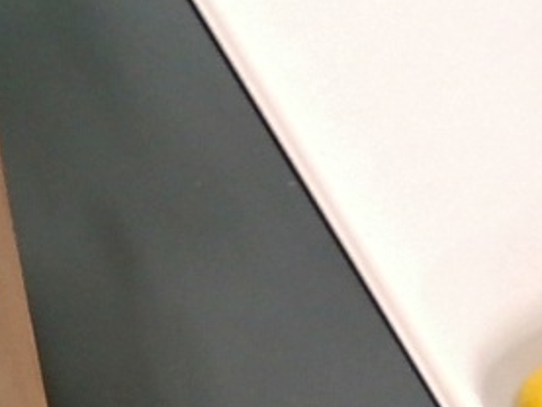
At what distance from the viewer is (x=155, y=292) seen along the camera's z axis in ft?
1.28

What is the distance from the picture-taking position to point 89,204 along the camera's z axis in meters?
0.39

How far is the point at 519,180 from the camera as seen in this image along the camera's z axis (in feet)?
1.19

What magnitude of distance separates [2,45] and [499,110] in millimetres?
253

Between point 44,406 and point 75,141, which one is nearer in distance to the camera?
point 44,406

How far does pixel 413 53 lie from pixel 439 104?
0.03 m

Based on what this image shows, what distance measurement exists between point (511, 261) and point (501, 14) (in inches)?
4.65

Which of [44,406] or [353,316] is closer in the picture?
[44,406]

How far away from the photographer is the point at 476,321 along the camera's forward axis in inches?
14.39

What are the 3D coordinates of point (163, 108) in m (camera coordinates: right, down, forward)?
(-0.054, -0.048, 0.386)

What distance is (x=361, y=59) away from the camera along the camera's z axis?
37.0cm

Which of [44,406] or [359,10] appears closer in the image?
[44,406]

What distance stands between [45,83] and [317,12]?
0.14 m

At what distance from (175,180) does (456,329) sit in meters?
0.16

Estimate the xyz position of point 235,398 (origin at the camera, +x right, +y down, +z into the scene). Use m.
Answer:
(-0.018, 0.101, 0.385)

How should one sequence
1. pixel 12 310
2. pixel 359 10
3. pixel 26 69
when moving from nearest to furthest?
1. pixel 12 310
2. pixel 359 10
3. pixel 26 69

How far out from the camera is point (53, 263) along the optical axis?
0.40 m

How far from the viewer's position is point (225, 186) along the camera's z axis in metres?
0.38

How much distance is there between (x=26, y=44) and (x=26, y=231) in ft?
0.32

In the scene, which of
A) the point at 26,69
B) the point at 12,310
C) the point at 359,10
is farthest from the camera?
the point at 26,69

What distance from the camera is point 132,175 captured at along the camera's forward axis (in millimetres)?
389

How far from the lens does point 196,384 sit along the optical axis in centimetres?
38.8

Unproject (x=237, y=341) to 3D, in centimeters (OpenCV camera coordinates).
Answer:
(-1.7, 7.1, 38.4)
